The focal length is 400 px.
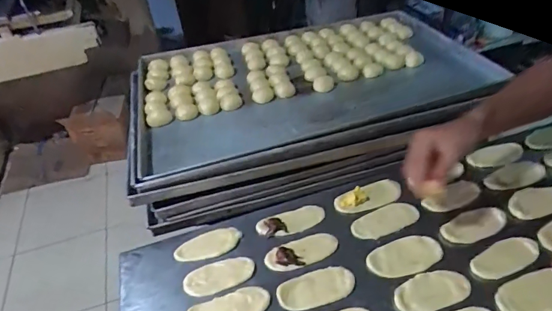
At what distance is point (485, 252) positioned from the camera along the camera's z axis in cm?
60.4

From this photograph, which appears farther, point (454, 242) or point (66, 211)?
point (66, 211)

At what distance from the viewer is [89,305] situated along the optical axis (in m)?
1.530

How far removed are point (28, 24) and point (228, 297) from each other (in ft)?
4.254

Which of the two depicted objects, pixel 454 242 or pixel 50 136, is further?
pixel 50 136

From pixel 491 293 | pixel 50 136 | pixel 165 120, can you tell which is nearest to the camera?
pixel 491 293

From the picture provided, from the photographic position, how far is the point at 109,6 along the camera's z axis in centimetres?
181.0

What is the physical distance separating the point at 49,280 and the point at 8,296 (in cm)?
14.9

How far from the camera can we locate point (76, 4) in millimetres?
1489

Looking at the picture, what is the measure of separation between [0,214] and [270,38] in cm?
154.5

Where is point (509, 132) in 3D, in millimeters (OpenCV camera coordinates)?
(473, -46, 805)

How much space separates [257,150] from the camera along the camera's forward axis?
2.318ft

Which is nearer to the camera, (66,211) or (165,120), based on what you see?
(165,120)

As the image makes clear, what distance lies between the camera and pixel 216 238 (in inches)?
26.35

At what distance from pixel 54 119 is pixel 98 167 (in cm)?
32.5

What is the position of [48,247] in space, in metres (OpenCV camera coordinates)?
(-0.967, 0.390, 1.693)

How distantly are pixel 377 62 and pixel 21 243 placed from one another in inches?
65.12

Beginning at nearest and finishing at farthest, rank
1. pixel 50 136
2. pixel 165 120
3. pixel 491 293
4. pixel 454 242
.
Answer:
pixel 491 293 → pixel 454 242 → pixel 165 120 → pixel 50 136

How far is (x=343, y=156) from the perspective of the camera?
749mm

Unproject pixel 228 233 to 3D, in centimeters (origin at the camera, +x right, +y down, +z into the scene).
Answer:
(-8.0, 13.3, 67.6)

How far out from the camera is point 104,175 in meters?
2.032

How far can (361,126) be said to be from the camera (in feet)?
2.415

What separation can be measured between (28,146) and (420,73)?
1762 millimetres
